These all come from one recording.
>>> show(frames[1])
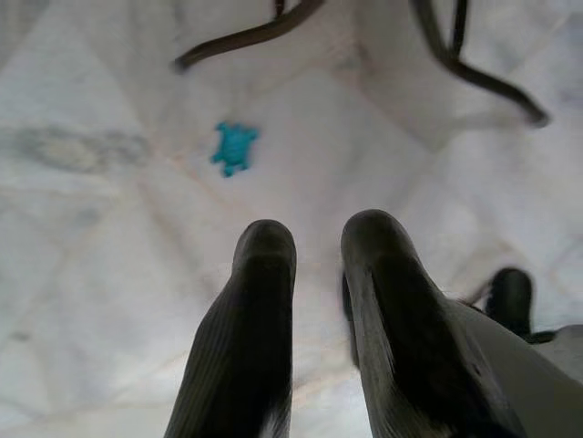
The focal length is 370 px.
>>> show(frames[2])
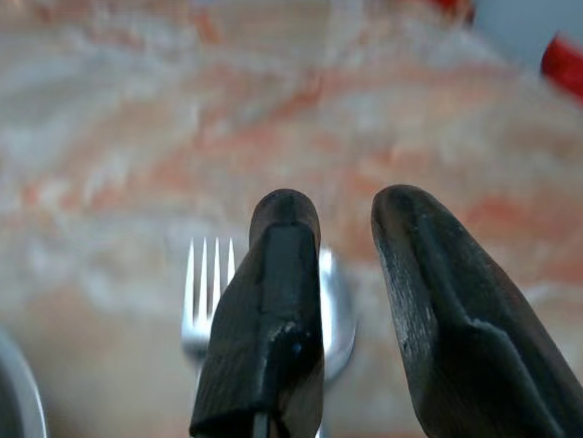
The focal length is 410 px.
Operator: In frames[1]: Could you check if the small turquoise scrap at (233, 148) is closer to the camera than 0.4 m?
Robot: no
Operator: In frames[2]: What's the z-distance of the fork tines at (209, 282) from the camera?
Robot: Its depth is about 0.180 m.
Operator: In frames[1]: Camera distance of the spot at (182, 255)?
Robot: Approximately 0.640 m.
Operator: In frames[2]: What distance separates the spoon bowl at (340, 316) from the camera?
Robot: It's about 0.167 m away.
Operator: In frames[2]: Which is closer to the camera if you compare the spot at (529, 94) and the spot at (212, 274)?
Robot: Pretty sure it's the spot at (212, 274).
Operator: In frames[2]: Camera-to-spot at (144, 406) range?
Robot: 0.140 m, roughly.
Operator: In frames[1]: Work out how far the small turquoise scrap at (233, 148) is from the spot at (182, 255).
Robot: About 0.204 m.
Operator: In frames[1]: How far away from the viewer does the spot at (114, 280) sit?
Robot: Maybe 0.645 m.
